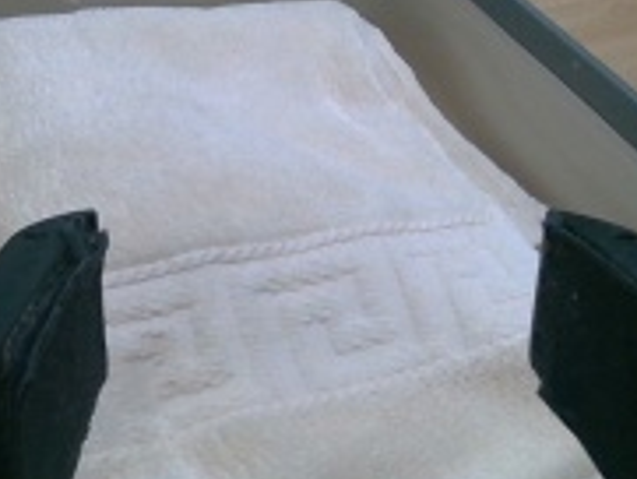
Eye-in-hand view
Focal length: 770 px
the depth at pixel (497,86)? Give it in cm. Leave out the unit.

27.4

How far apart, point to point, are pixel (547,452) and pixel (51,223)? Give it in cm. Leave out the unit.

13.7

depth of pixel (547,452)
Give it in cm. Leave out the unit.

18.5

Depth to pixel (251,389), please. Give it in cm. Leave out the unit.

18.1

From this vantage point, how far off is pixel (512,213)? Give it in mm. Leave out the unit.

242

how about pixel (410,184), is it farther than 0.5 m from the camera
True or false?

False

